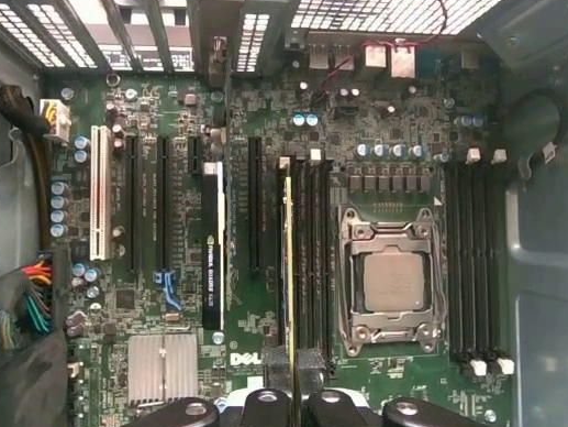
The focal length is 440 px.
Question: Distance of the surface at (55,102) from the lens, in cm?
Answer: 26.0 centimeters

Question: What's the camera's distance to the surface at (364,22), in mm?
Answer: 266 millimeters

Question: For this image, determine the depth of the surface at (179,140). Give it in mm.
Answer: 294 millimeters

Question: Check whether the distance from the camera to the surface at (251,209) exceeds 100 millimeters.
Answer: yep

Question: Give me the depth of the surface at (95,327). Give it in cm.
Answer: 28.2 centimeters

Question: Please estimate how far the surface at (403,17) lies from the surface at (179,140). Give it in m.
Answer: 0.162 meters

